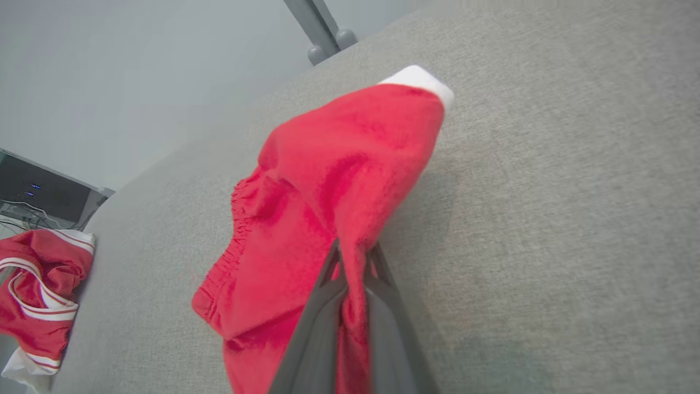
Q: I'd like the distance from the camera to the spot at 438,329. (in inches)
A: 5.3in.
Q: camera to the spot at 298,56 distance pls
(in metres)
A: Roughly 0.583m.
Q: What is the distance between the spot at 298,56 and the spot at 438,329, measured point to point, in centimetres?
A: Approximately 63.0cm.
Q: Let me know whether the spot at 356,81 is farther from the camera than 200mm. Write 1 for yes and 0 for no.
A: 1
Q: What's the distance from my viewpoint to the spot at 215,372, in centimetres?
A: I'd say 19.1cm.
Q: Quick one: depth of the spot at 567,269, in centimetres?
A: It's 11.9cm away.
